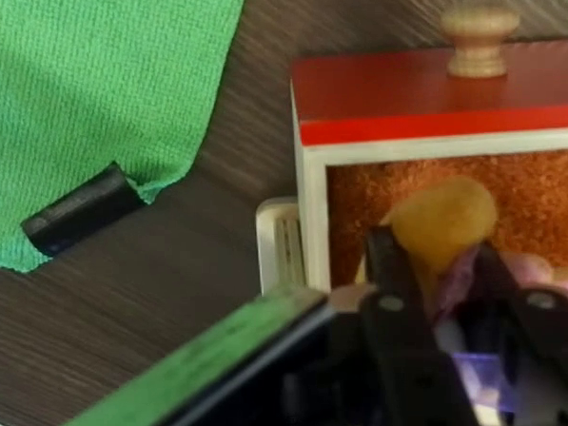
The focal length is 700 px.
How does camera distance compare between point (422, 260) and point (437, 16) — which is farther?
point (437, 16)

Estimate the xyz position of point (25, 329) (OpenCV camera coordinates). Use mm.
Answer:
(-113, 51, 314)

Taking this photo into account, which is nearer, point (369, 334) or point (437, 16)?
point (369, 334)

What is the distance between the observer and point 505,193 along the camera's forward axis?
20.9 cm

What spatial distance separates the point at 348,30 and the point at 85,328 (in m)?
0.172

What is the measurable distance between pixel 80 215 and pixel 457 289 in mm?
177

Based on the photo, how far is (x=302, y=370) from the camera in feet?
0.388

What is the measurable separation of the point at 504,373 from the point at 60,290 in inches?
8.73

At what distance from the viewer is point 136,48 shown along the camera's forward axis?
260 mm

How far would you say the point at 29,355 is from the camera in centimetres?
31.9

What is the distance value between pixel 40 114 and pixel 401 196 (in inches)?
5.74

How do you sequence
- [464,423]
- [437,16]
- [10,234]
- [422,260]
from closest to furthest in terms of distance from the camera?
[464,423] < [422,260] < [437,16] < [10,234]

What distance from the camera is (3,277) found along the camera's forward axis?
30.3cm

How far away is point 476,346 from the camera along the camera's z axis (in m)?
0.147

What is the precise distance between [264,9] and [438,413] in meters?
0.194

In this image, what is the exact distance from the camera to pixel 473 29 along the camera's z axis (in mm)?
199

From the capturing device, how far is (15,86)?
26.6 cm

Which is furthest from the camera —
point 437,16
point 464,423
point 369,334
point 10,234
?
point 10,234

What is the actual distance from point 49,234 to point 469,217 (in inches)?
7.31

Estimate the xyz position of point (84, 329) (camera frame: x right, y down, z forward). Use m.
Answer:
(-0.088, 0.051, 0.314)

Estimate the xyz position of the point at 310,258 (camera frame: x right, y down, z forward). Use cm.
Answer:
(0.7, 1.2, 18.8)

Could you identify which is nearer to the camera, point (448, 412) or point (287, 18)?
point (448, 412)

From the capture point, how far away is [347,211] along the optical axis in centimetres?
21.2
